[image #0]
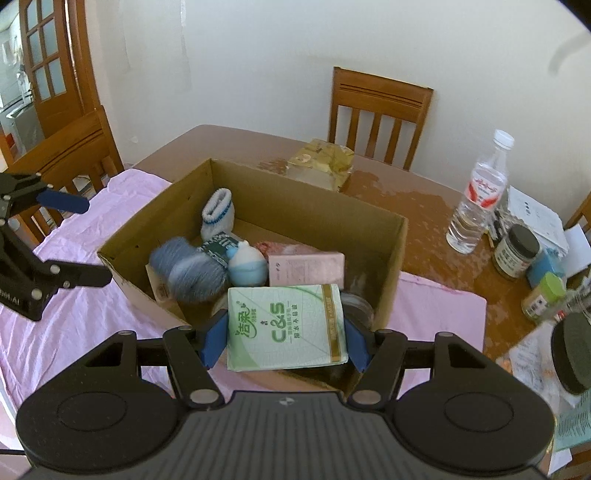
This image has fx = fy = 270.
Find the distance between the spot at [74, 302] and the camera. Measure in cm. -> 31.3 cm
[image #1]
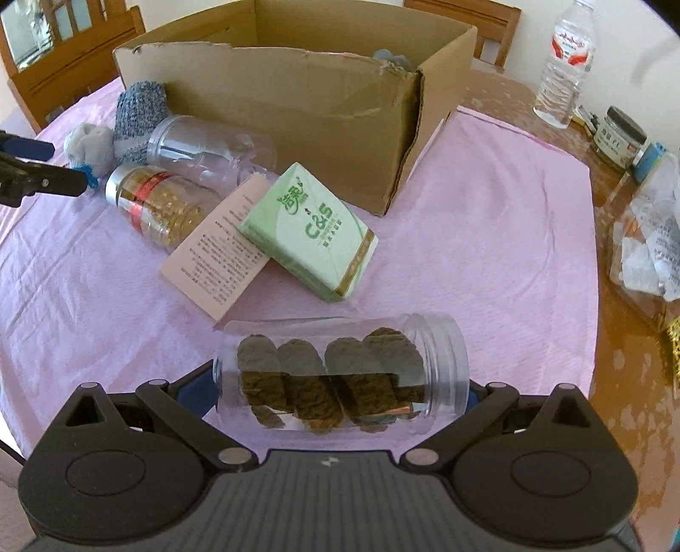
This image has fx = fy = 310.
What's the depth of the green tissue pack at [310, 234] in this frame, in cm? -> 14.5 cm
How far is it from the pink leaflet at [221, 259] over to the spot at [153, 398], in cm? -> 7.9 cm
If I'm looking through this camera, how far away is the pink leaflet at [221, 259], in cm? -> 13.9 cm
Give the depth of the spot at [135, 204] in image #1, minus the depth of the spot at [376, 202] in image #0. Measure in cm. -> -32.9 cm
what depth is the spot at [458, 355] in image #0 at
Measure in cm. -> 7.4 cm
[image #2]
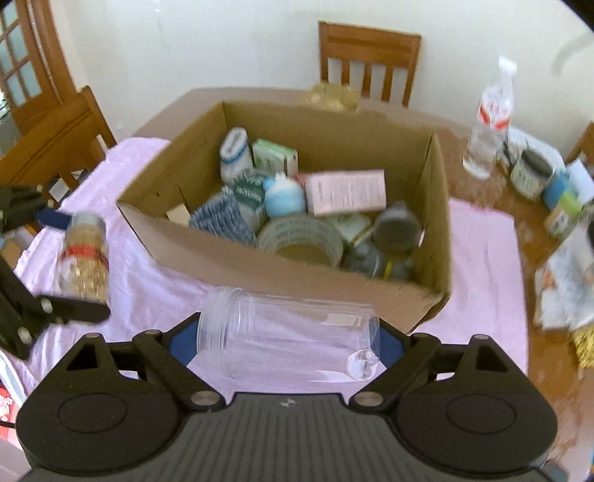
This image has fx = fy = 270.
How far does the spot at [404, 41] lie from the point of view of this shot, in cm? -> 70.7 cm
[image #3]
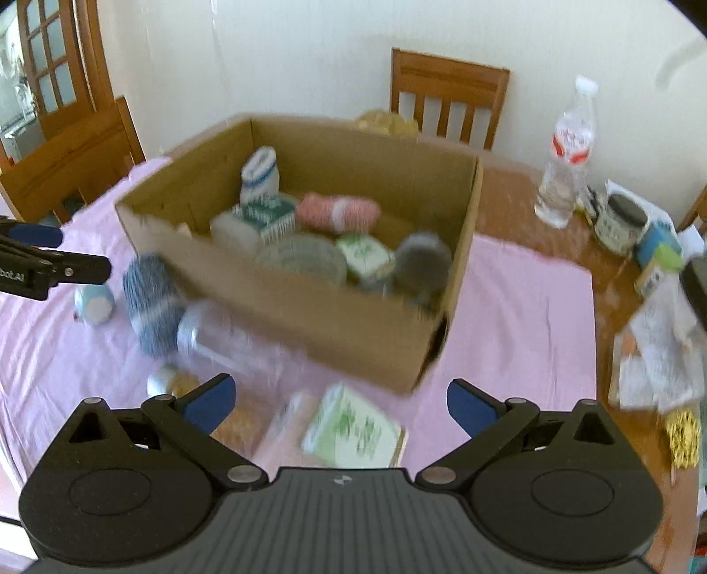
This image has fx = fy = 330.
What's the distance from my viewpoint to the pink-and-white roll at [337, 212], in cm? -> 30.3 cm
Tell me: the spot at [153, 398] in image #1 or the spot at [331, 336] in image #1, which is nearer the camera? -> the spot at [153, 398] in image #1
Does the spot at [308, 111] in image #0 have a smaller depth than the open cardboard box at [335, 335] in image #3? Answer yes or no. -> no
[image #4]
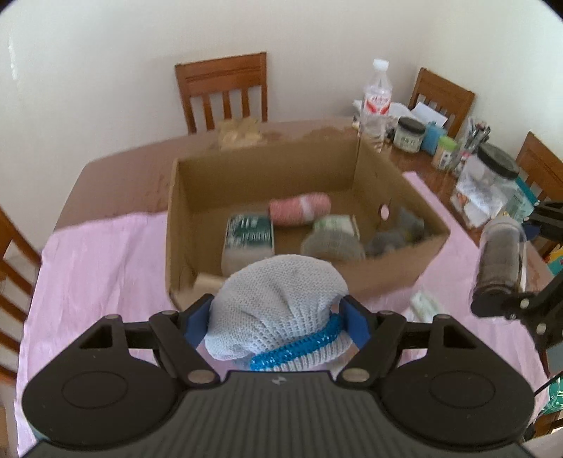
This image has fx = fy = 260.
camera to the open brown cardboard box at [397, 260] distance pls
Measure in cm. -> 23.5 cm
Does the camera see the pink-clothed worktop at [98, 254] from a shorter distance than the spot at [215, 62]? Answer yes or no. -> yes
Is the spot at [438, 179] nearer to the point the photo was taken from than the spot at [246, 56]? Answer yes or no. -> yes
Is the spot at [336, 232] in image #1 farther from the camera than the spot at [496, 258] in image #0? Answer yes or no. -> no
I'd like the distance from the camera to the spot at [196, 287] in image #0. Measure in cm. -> 27.2 cm
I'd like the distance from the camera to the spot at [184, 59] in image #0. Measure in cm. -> 106.1 cm
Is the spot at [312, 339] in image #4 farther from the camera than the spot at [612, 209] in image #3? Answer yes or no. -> no
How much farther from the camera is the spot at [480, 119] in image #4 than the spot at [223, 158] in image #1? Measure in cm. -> 66.7 cm
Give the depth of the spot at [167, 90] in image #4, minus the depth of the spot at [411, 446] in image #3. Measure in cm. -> 69.3 cm
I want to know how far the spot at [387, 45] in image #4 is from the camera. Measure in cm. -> 98.9 cm
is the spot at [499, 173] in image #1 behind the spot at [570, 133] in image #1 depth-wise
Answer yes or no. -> no
